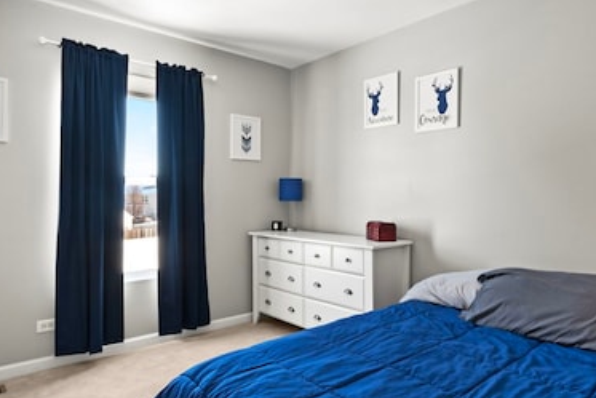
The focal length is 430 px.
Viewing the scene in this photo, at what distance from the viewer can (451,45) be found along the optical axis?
10.4 ft

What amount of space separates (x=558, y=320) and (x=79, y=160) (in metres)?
3.04

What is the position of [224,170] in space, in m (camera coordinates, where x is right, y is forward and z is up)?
(-0.68, 3.97, 0.26)

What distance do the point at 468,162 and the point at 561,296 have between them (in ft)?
3.94

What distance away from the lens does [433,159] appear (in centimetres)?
327

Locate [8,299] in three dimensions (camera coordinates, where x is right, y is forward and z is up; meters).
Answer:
(-1.93, 2.86, -0.67)

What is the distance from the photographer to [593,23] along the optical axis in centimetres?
250

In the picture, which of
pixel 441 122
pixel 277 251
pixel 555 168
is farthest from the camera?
pixel 277 251

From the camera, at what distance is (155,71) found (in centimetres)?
350

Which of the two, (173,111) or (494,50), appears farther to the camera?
(173,111)

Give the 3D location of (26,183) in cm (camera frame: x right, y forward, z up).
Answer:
(-185, 292, 11)

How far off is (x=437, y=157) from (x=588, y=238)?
43.5 inches

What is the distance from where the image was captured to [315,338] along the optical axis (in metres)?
1.96

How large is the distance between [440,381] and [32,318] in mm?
2726

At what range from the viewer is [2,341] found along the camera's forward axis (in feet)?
9.30

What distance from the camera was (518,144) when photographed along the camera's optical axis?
2.82 m

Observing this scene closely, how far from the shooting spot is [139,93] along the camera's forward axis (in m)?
3.54

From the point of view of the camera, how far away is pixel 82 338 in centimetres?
305

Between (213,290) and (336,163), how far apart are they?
63.3 inches

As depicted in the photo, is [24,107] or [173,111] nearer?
[24,107]

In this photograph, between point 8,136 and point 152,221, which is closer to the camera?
point 8,136

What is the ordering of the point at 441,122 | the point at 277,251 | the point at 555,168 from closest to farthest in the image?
1. the point at 555,168
2. the point at 441,122
3. the point at 277,251

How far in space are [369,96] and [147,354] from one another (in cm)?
273
